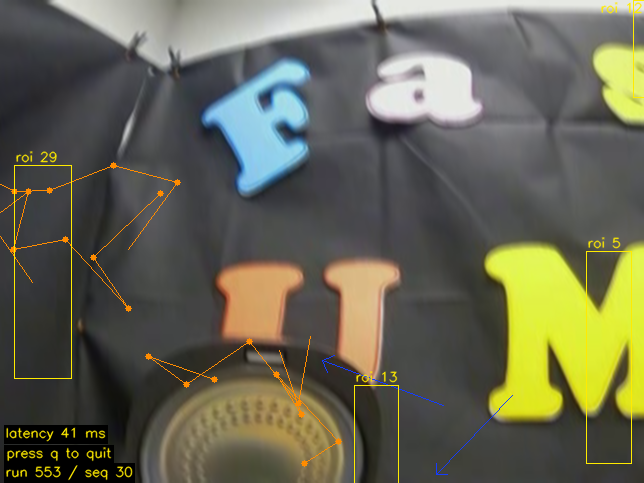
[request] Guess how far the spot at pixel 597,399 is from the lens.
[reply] 24.4 inches
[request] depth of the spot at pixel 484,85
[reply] 37.3 inches
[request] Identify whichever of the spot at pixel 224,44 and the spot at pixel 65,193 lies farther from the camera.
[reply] The spot at pixel 224,44
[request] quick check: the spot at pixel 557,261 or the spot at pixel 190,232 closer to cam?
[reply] The spot at pixel 557,261
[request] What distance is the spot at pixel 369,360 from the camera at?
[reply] 30.0 inches
